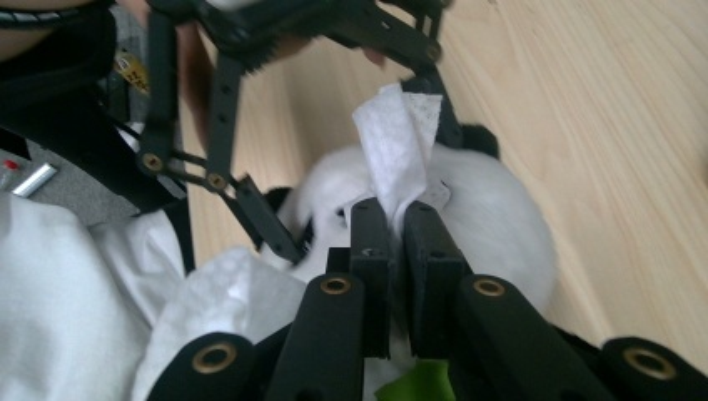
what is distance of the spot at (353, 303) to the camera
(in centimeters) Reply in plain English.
The distance from the camera to the spot at (353, 303) is 6.4 centimeters.
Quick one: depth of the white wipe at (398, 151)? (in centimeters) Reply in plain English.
In this image, the depth of the white wipe at (398, 151) is roughly 10.3 centimeters.
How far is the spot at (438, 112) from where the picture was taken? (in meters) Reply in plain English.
The range from the camera to the spot at (438, 112) is 0.117 meters.
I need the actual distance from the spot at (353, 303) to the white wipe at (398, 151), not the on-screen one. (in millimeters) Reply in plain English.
distance from the spot at (353, 303) to the white wipe at (398, 151) is roughly 52 millimeters
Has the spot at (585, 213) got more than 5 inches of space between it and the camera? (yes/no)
yes
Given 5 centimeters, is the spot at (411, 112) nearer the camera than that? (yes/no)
no
